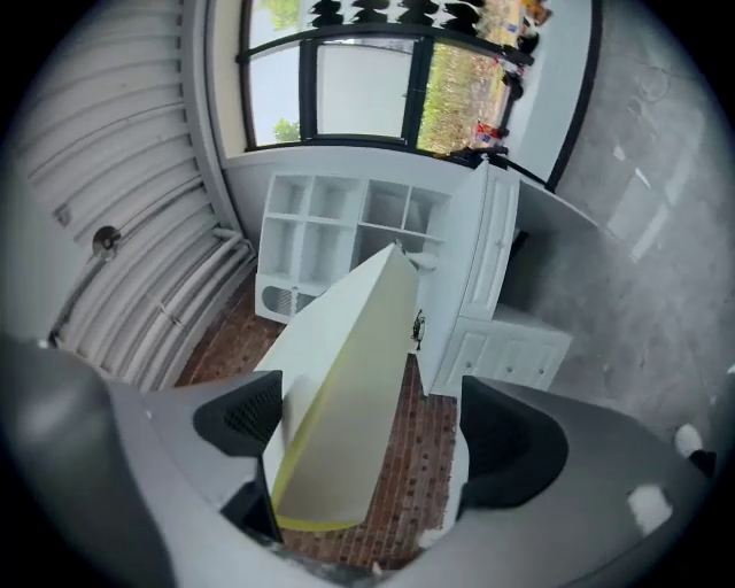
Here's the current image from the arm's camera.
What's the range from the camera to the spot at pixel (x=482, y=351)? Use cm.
61 cm
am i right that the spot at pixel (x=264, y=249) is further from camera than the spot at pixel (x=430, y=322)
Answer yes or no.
yes
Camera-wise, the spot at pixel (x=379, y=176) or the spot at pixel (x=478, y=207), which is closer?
the spot at pixel (x=478, y=207)
